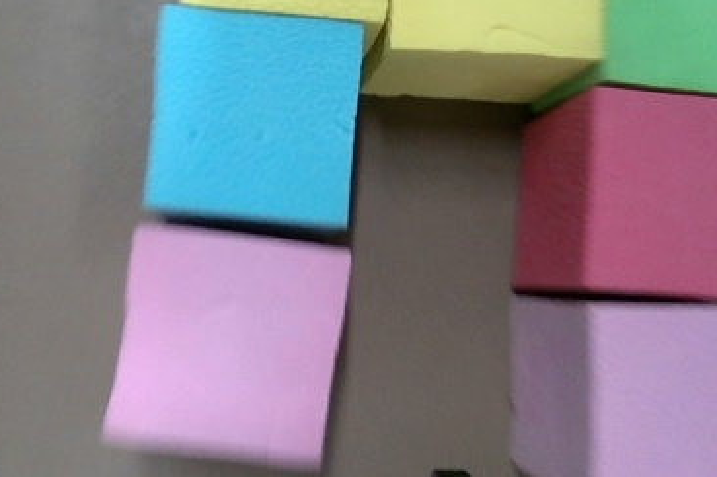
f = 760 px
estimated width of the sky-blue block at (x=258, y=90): 0.056 m
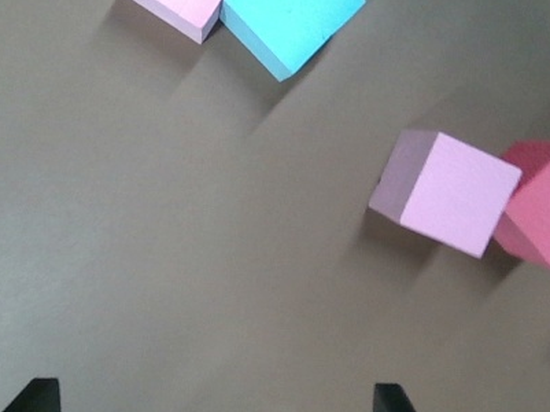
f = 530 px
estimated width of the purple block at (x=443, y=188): 0.080 m
